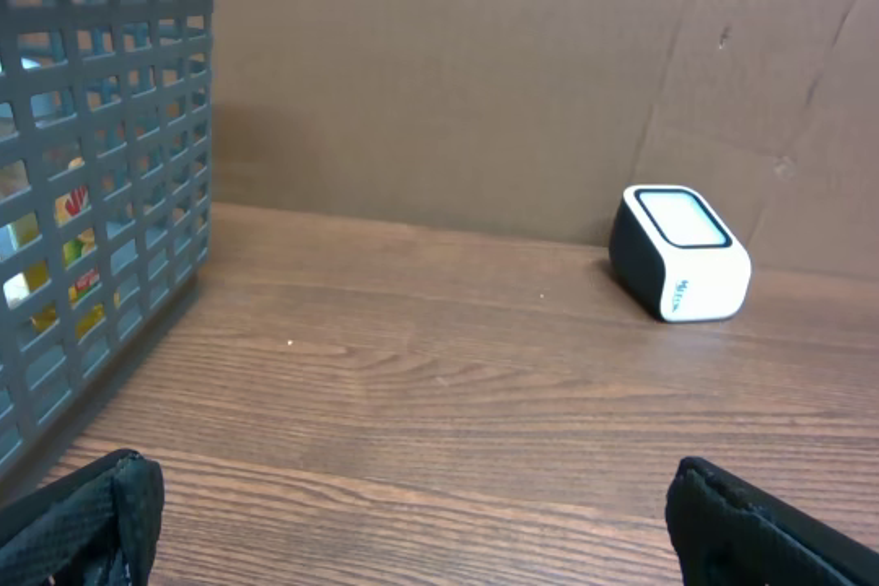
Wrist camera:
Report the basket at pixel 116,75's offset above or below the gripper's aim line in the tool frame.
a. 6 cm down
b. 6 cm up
b
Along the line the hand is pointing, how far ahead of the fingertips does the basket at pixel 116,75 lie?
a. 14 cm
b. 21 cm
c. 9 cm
b
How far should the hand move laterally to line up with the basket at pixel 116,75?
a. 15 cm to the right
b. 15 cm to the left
b
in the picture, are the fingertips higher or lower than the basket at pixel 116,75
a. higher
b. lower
b
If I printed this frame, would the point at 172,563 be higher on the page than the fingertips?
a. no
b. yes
a
